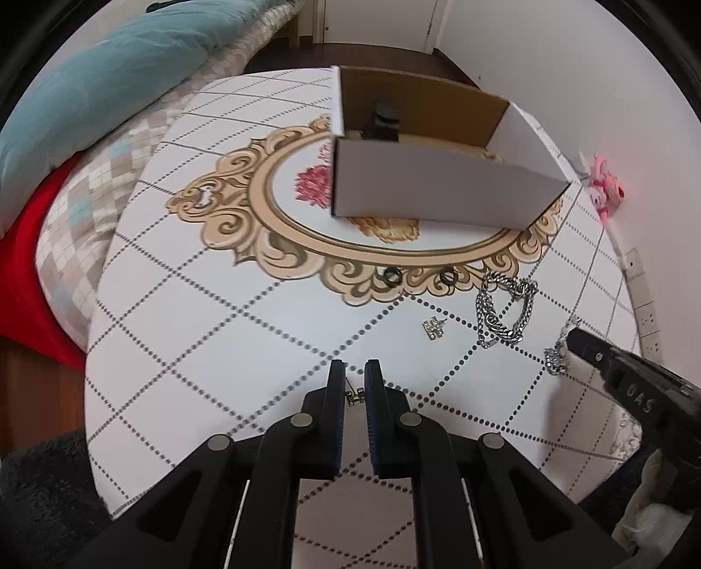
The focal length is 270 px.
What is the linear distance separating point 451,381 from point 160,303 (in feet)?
0.666

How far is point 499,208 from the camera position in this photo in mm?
179

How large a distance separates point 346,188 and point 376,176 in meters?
0.021

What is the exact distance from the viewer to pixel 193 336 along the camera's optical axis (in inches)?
5.88

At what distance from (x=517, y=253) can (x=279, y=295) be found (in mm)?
193

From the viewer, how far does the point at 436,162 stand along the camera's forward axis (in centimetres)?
13.9

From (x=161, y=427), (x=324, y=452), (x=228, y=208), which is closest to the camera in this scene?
(x=324, y=452)

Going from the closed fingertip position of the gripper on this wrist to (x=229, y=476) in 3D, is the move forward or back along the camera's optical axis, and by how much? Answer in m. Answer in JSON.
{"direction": "back", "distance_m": 0.080}

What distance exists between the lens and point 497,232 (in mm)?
202

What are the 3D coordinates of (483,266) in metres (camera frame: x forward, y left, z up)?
(0.187, -0.100, 0.023)

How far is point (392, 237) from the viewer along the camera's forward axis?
18.7 cm

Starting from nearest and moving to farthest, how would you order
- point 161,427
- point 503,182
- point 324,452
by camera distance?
1. point 324,452
2. point 161,427
3. point 503,182

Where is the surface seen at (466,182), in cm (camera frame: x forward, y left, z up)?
(15.4, -7.5, 7.6)

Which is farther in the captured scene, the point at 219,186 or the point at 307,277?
the point at 219,186

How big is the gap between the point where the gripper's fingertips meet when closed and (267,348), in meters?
0.055

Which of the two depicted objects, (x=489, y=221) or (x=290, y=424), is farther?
(x=489, y=221)

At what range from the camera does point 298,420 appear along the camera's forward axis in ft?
0.230

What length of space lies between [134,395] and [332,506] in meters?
0.147

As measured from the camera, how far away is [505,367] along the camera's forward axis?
161 mm

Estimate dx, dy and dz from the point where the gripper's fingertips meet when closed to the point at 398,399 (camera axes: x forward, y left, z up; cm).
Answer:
(-4.4, -1.6, 0.0)

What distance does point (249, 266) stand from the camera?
6.68 inches

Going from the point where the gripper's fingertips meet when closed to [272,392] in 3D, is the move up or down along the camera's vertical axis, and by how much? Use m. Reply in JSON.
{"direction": "down", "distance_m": 0.020}

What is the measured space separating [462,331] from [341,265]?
0.302 feet

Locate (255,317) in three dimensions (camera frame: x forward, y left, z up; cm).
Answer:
(15.8, 6.0, -1.2)

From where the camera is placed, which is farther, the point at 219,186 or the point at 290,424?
the point at 219,186

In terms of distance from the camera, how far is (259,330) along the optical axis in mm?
156

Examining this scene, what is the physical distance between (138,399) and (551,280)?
1.109ft
